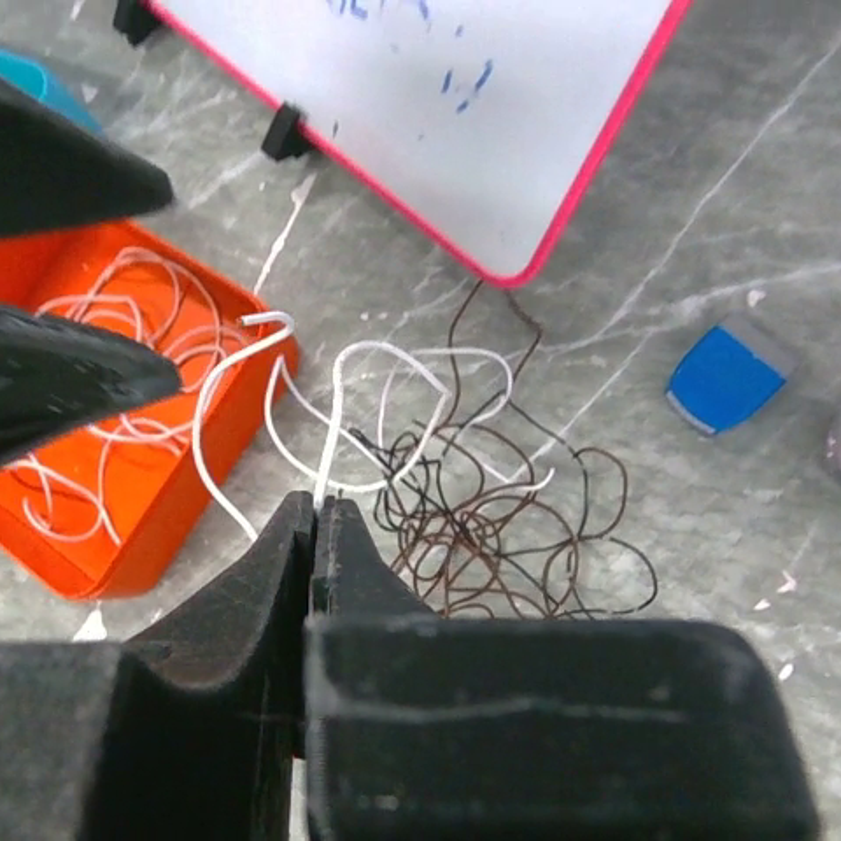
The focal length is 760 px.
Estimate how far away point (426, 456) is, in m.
0.417
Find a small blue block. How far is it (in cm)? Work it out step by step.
Pixel: (740, 363)
Opposite edges: (685, 419), (770, 335)
Size in pixels = √((770 − 685)² + (419 − 335)²) = 120 px
Real size ≈ 5.8 cm
Distance from the camera = focal length × real size / size in pixels = 760 × 5.8 / 120 = 36.7 cm
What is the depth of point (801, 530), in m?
0.371
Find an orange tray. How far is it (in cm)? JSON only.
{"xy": [27, 270], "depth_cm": 47.5}
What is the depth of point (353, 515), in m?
0.127
